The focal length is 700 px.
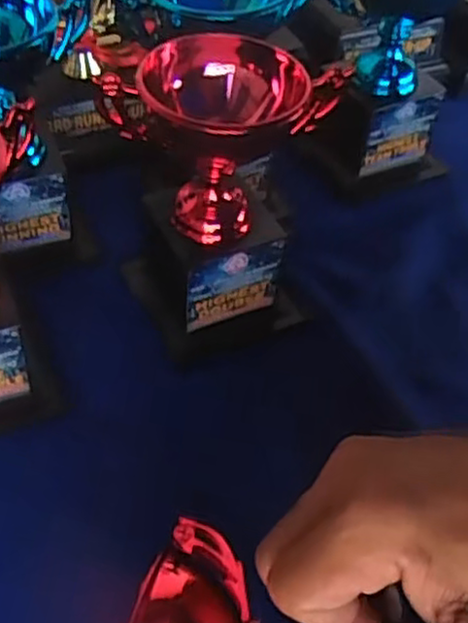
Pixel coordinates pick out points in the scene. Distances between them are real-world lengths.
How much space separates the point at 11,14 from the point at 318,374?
25.8cm

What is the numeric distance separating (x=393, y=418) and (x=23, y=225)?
0.797 feet

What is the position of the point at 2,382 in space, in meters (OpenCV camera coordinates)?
(-0.119, 0.037, 0.353)

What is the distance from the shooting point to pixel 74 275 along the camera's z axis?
422 mm

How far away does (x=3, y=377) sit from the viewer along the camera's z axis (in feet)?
1.149

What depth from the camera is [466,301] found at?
0.452 metres

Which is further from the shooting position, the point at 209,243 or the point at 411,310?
the point at 411,310

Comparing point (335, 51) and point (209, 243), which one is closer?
point (209, 243)

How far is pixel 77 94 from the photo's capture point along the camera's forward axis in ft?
1.572

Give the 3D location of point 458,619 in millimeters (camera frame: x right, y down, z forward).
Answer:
(70, 96, 226)

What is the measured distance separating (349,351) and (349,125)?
166 mm

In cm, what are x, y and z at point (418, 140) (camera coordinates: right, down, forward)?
(12.6, -11.8, 50.6)

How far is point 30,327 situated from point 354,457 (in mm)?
211

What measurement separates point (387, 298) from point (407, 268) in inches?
1.24

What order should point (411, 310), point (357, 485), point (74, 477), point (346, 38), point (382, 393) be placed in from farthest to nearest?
point (346, 38) → point (411, 310) → point (382, 393) → point (74, 477) → point (357, 485)

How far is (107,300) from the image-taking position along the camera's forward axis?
0.414 m

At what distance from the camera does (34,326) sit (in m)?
0.385

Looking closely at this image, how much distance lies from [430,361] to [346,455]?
18.8 centimetres

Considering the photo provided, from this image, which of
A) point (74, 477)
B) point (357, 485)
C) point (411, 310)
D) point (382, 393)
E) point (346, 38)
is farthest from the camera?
point (346, 38)

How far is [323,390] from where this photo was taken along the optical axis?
0.403 meters

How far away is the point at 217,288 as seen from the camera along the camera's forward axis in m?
0.384

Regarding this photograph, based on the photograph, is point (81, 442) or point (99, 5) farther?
point (99, 5)

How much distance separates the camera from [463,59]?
0.597 meters
